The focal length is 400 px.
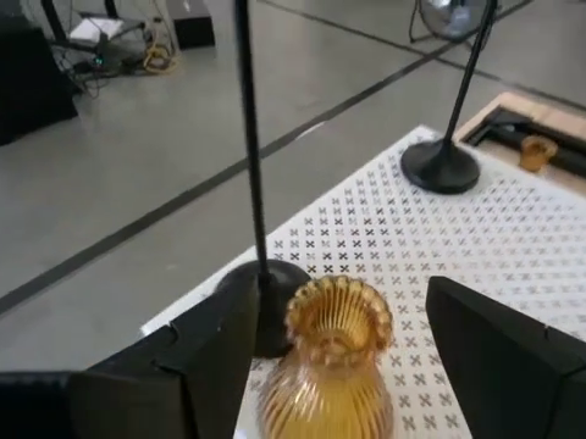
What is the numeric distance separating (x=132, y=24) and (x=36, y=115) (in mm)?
1138

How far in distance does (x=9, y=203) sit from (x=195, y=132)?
3.010 feet

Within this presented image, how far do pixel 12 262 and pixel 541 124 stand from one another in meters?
1.771

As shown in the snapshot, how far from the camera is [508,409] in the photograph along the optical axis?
0.226ft

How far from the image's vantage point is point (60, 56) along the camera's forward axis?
2.535 meters

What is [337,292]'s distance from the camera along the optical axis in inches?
6.05

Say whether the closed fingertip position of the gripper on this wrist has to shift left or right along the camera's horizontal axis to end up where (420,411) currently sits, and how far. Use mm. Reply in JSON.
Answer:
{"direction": "right", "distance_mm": 55}

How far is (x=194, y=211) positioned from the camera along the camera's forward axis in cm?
173.2

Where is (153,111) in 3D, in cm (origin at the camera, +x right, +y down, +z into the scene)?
(-80.5, -62.4, 231.6)

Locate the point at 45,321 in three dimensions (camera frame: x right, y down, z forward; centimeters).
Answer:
(-83.7, 34.6, 136.0)

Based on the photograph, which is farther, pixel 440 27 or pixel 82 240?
pixel 440 27

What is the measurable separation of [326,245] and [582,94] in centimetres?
288.8

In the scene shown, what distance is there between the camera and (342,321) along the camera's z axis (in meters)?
0.152

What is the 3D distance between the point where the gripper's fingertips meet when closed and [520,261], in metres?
0.228

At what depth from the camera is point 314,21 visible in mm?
3305

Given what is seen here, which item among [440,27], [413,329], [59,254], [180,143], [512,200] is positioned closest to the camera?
[413,329]

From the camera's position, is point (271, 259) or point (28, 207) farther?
point (28, 207)

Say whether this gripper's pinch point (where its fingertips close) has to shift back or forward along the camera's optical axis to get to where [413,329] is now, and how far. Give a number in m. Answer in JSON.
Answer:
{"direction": "forward", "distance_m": 0.135}

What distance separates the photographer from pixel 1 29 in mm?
1902

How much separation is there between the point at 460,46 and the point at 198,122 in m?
2.088

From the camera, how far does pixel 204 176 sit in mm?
1894

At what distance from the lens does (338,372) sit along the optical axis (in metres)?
0.145

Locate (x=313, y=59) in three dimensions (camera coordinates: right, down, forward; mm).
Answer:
(145, -1136, 2800)

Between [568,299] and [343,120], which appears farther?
[343,120]

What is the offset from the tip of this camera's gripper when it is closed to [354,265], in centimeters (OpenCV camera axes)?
(3.0, 1.3, 17.2)

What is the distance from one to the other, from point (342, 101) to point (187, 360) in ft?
8.049

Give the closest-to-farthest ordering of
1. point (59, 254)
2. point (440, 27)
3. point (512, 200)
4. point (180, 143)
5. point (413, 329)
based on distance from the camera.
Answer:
point (413, 329)
point (512, 200)
point (59, 254)
point (180, 143)
point (440, 27)
